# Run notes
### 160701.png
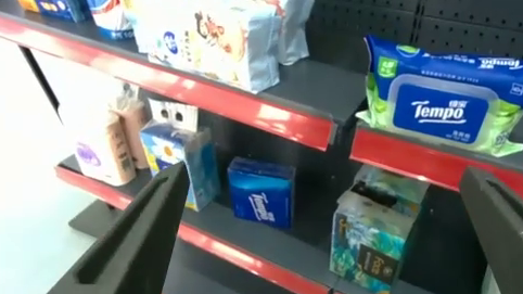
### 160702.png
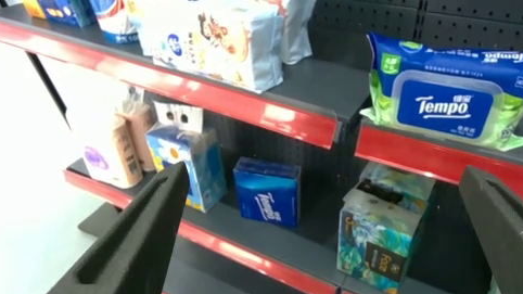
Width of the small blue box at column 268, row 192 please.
Around 158 mm.
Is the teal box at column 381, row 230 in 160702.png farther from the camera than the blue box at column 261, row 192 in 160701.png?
No.
